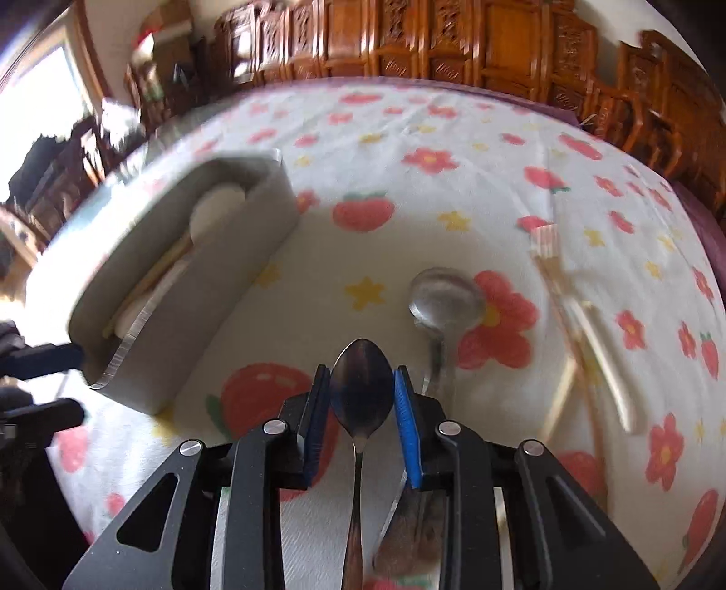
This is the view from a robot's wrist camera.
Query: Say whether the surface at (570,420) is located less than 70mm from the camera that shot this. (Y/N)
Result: N
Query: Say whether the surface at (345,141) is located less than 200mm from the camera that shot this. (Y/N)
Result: N
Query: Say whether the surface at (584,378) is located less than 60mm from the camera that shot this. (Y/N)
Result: N
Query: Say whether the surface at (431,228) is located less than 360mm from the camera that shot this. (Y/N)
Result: Y
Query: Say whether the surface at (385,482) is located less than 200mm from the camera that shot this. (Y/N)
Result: Y
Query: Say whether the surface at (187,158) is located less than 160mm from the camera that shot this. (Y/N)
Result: N
